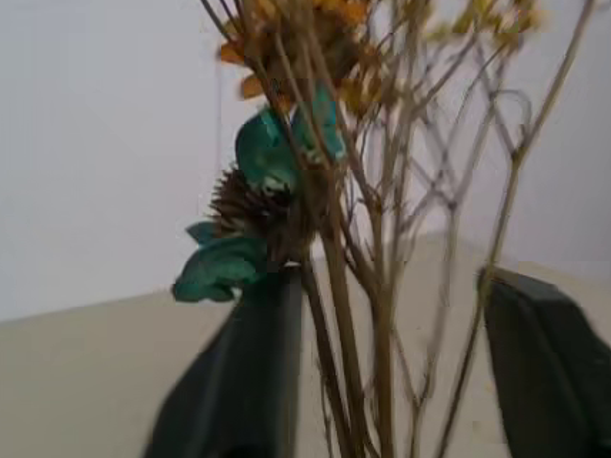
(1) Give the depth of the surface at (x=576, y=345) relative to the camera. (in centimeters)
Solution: That's 7.2 cm.
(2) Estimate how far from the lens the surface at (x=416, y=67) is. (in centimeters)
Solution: Its depth is about 11.7 cm.
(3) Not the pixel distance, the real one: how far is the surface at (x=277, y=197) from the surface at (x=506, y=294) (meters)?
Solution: 0.048 m or so.
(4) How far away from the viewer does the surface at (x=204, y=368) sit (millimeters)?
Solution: 78 mm from the camera.
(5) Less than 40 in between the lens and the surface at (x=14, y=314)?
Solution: Yes.
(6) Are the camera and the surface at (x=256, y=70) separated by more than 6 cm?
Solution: Yes.
